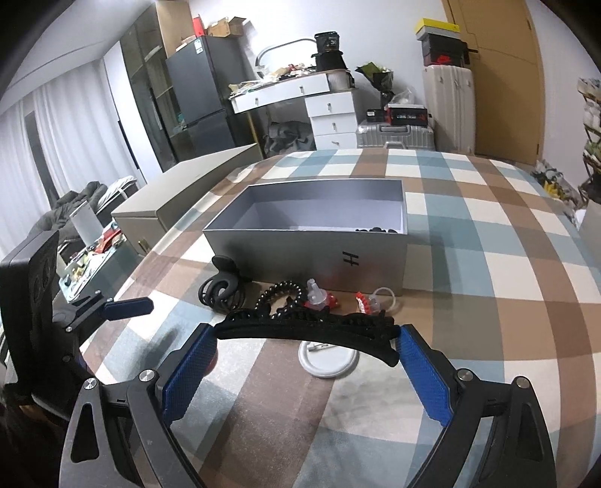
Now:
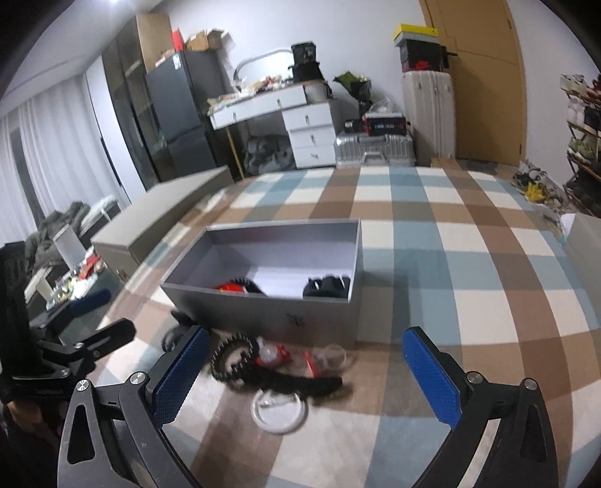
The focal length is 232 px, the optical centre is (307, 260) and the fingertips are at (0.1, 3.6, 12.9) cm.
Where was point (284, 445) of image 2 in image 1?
[335, 390]
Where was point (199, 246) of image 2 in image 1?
[242, 200]
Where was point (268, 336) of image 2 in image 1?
[316, 280]
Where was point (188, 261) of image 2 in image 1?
[231, 212]
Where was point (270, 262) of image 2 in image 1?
[311, 220]
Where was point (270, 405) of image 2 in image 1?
[319, 348]
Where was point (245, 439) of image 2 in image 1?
[292, 385]
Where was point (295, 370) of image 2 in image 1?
[343, 314]
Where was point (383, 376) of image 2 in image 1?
[430, 320]
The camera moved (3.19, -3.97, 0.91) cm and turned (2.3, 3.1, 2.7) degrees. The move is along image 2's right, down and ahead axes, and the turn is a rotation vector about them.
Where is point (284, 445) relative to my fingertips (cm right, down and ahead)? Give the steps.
In image 1: (335, 390)
Lens distortion: too large to triangulate
Estimated depth ~ 12.7 cm
Right of the camera ~ -1.6 cm
Down from the camera ~ 13.3 cm
From the fingertips = (right, down, depth) - fingertips = (-1.6, 13.3, 12.7) - (0.1, 3.6, 12.9) = (-1.7, 9.7, -0.2) cm
Between the fingers? no
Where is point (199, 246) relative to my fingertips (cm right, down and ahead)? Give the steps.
In image 1: (242, 200)
Lens distortion: small
Without the rotation = (242, 200) rotated by (-2.3, -3.1, -2.7) degrees = (226, 212)
Shift in y = 212 - 246 = -34 px
Pixels from centre = 212 - 260 = -48 px
Depth = (focal length * move down - pixels from centre * move ahead) / shift = (232 * (-3.97) - (-48) * 0.91) / (-34) = (-921.04 - (-43.68)) / (-34) = -877.36 / (-34) = 25.8 cm
Right of the camera ~ -13.0 cm
Down from the camera ~ -1.7 cm
From the fingertips = (right, down, depth) - fingertips = (-13.0, -1.7, 25.8) - (0.1, 3.6, 12.9) = (-13.1, -5.3, 12.9) cm
Between the fingers? no
